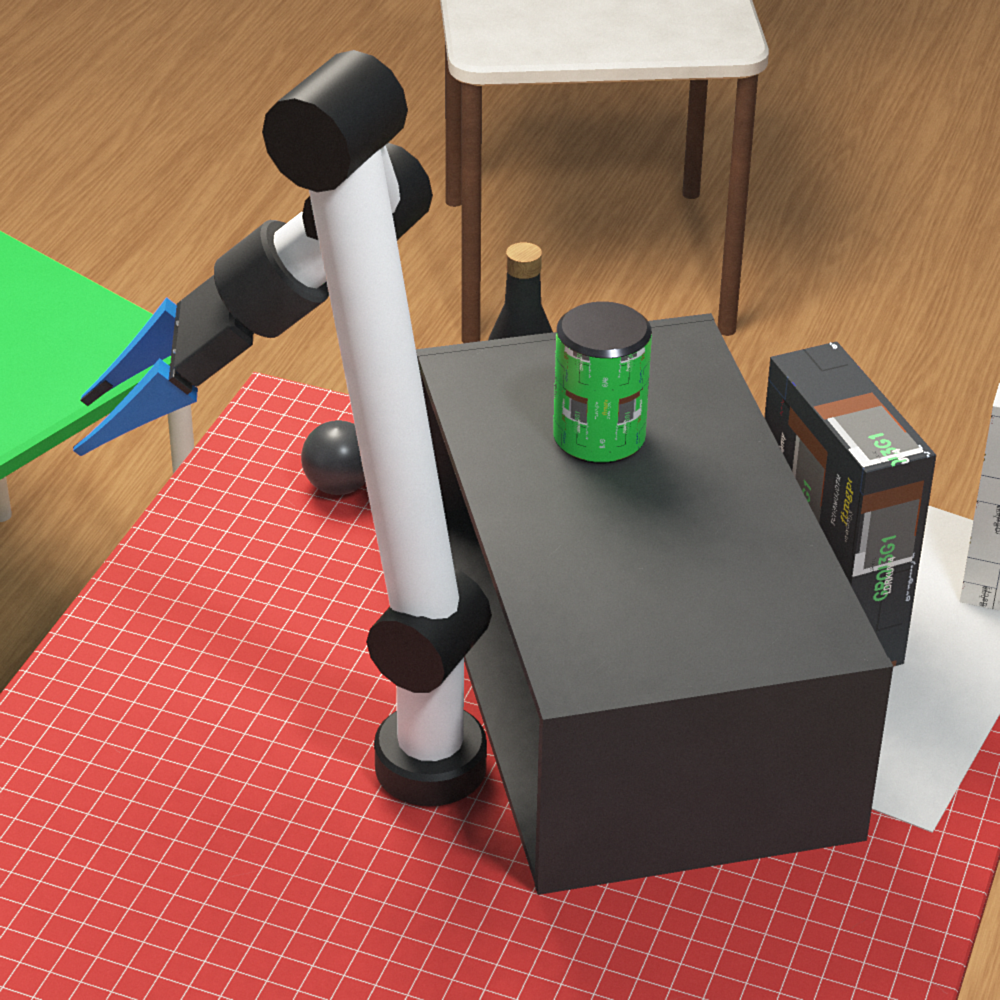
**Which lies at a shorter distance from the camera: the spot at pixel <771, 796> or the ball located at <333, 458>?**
The spot at pixel <771, 796>

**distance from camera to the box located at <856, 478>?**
1.89 m

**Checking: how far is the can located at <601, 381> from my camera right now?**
1.89 m

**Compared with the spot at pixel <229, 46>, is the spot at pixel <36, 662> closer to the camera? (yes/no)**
Yes

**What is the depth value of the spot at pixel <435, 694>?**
1.85 m

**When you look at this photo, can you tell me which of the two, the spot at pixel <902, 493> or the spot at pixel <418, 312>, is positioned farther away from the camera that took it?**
The spot at pixel <418, 312>

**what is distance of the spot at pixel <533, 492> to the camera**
1.92 m

